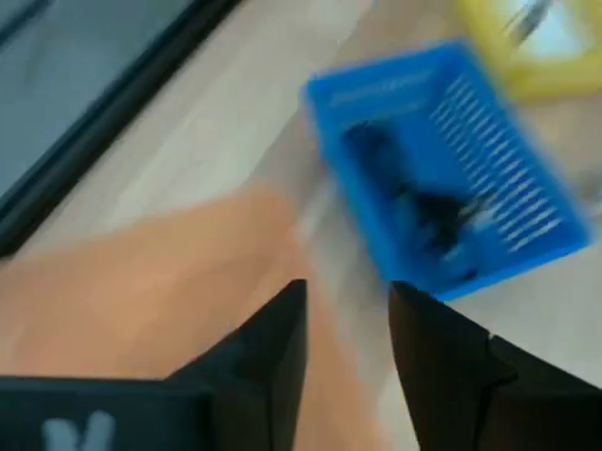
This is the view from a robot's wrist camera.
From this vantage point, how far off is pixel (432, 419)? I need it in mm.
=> 77 millimetres
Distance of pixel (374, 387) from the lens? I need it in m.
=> 0.230 metres
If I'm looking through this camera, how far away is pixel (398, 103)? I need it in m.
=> 0.292 metres
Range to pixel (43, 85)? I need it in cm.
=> 113.1 centimetres
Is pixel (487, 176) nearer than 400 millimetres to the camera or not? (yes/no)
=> yes
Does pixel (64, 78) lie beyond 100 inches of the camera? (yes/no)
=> no
